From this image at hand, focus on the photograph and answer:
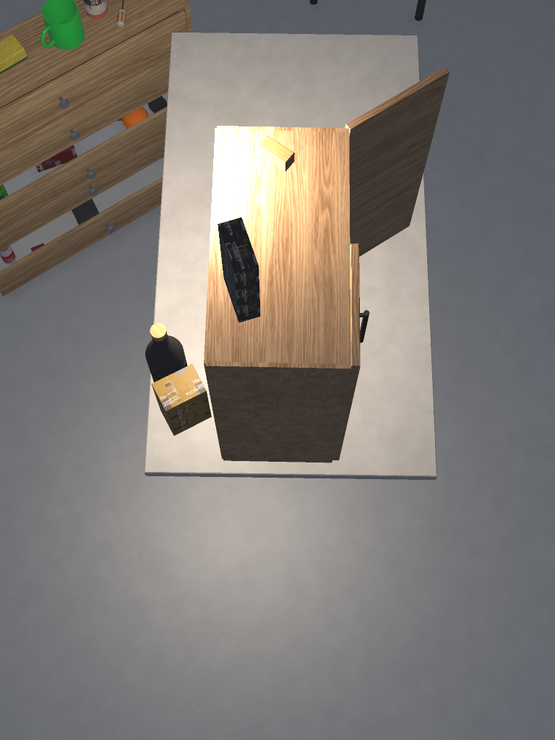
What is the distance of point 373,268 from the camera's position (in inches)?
87.61

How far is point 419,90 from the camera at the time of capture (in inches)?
68.09

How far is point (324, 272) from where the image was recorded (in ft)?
5.259

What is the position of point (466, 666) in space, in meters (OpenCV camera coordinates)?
(0.526, 0.826, 2.769)

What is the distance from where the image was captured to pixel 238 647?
9.137ft

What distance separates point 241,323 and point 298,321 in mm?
90

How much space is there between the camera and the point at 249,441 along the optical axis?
1935mm

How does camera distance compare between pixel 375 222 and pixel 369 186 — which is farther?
pixel 375 222

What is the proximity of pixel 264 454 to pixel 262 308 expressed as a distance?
0.517m

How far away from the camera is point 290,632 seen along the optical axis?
2.800m

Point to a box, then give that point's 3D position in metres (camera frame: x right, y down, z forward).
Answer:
(182, 399), at (-0.185, 0.058, 1.938)

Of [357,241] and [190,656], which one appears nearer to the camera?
[357,241]

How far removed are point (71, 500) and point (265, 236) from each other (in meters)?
1.554

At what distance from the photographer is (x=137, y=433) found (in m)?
3.003

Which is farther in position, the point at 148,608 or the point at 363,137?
the point at 148,608

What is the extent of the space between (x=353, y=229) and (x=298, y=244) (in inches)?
18.90

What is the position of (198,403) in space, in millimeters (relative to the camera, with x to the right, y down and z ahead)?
(-158, 67, 1986)

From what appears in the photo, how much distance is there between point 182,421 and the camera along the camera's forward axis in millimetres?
2034
